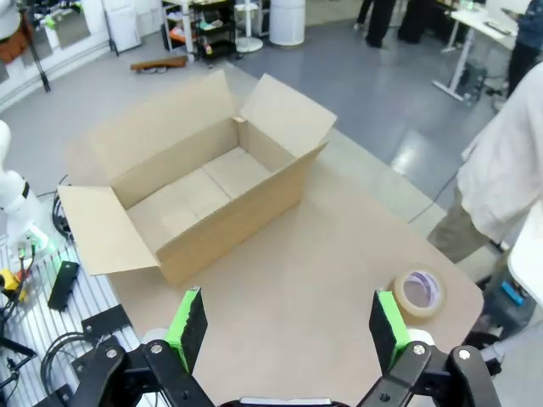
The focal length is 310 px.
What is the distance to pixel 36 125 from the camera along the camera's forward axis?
7.919 feet

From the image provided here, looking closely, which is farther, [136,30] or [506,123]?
[136,30]

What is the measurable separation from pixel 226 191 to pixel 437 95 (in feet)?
9.92

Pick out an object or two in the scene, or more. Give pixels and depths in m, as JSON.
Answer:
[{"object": "carton", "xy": [199, 191], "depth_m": 0.726}, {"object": "tape roll", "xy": [418, 292], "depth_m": 0.565}]

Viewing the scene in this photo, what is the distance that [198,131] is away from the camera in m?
0.70

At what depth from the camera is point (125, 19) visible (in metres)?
3.12

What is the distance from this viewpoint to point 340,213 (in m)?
0.69

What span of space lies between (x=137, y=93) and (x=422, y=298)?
9.498 ft

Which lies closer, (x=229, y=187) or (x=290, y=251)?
(x=290, y=251)

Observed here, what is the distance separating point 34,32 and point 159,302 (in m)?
4.10

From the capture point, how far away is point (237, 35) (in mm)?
3262

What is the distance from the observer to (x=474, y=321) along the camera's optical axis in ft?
1.70

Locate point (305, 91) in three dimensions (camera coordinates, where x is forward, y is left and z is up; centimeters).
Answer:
(268.0, -31.3, 108.7)

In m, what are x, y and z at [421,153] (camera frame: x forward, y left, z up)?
(2.185, -1.168, 0.439)

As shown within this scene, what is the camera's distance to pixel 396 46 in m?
3.60

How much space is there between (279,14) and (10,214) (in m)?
3.35

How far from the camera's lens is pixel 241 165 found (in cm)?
77.8
